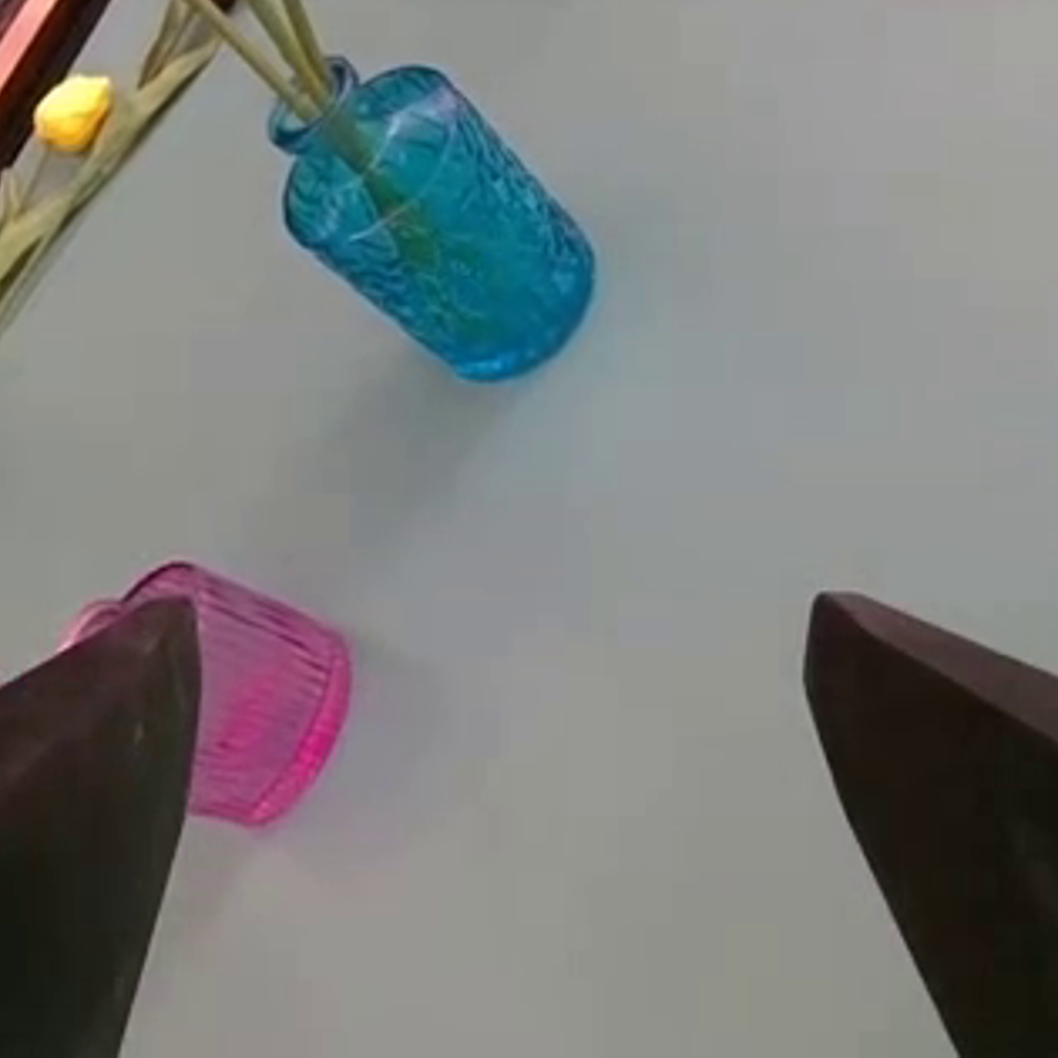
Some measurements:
Hooking the pink vase at 273,653 and towing it rightward across the picture would take it which way, away from the centre or toward the centre?
Answer:
toward the centre
Which of the pink vase at 273,653 or the blue vase at 421,213 survives longer if the picture is cropped downward from its top?
Answer:
the pink vase
